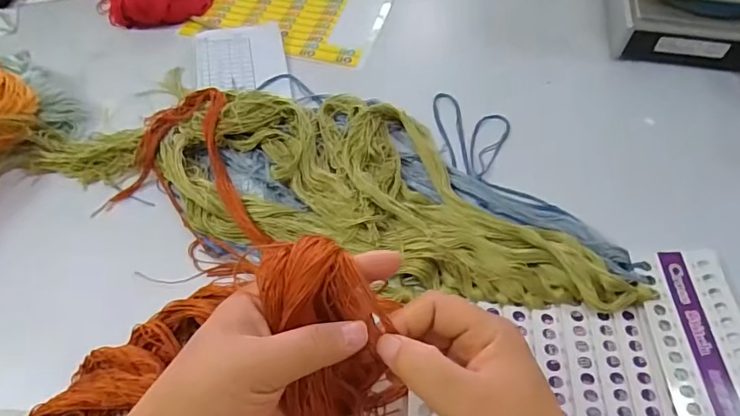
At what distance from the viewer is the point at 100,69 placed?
61.8 cm

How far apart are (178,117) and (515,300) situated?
0.404m

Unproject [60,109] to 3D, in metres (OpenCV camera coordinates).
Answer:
(-0.350, -0.112, 0.553)

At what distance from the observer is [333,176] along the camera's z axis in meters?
0.499

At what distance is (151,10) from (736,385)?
2.487 ft

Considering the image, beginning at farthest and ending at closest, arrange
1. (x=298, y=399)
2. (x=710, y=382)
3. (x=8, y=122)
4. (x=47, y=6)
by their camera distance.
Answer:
(x=47, y=6)
(x=8, y=122)
(x=710, y=382)
(x=298, y=399)

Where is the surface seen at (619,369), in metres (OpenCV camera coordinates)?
(0.208, 0.135, 0.407)

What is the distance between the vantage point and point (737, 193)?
1.855 feet

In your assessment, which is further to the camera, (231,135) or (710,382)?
(231,135)

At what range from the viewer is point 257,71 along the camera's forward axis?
0.605 metres

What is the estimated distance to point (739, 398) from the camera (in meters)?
0.390

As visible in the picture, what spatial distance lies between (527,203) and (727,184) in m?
0.268

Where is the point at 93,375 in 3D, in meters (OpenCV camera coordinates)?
(-0.224, 0.135, 0.394)

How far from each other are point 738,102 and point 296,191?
506mm

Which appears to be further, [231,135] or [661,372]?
[231,135]

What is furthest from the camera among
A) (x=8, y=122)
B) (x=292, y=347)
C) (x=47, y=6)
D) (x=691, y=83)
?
(x=47, y=6)

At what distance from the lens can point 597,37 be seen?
0.648 m

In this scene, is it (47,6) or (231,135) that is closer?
(231,135)

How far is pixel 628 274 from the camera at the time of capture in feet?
1.438

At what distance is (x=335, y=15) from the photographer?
26.48 inches

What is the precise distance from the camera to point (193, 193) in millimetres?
485

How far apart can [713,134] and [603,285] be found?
0.950ft

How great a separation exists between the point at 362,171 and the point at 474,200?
119 mm
